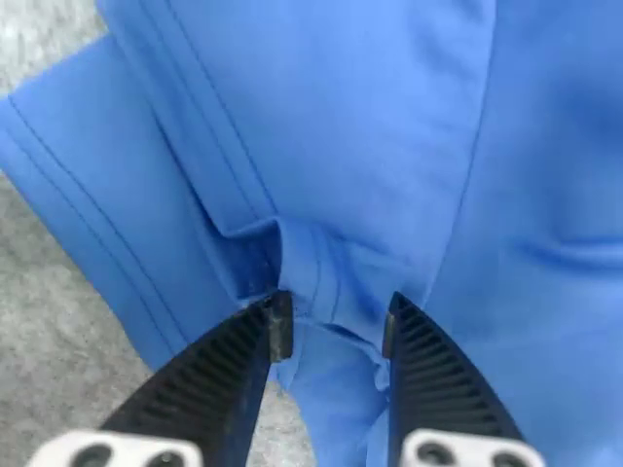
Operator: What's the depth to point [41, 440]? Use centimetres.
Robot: 17.7 cm
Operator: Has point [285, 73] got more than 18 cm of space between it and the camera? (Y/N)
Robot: N
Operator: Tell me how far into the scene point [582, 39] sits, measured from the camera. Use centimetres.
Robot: 11.9 cm
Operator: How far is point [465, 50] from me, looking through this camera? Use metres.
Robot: 0.121 m
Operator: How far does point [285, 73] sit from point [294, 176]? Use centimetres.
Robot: 2.9 cm
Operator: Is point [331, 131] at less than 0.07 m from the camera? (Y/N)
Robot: N
